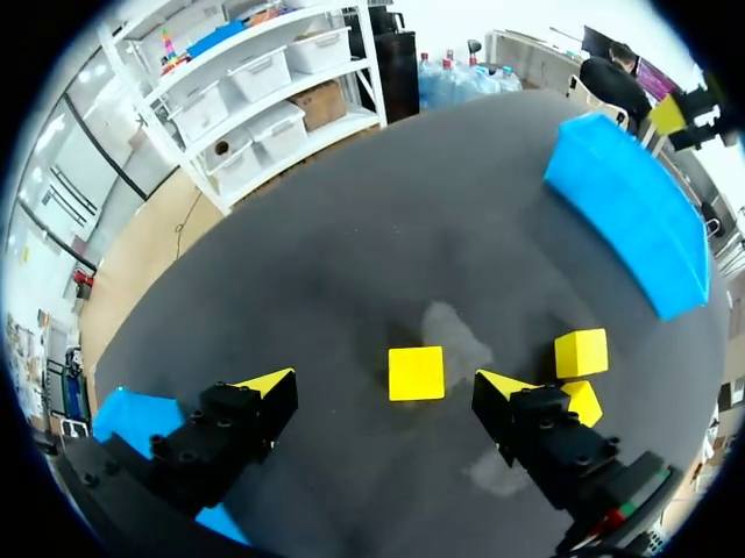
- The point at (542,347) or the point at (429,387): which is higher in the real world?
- the point at (429,387)
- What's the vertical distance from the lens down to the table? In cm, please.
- approximately 16.9 cm
